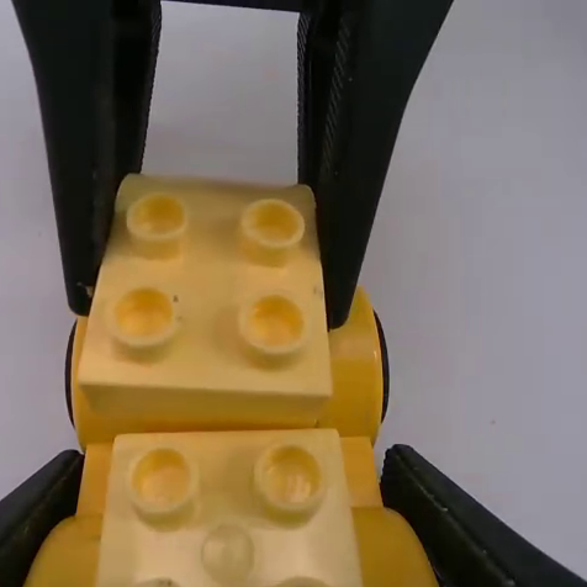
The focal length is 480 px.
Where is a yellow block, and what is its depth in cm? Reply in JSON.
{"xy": [207, 329], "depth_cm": 6.7}
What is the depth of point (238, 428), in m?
0.07
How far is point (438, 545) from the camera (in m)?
0.06
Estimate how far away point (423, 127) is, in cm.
18.0
